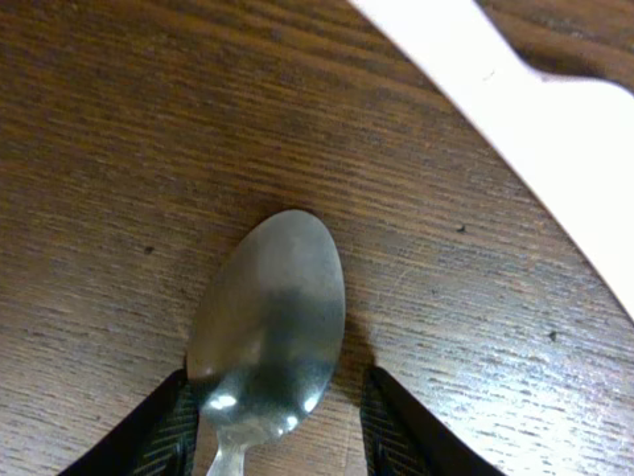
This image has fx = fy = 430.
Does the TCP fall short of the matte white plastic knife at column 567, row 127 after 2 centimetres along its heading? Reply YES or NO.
NO
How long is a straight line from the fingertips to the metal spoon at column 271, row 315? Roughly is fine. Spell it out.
Three centimetres
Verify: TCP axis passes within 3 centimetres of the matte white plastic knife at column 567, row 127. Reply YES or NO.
NO
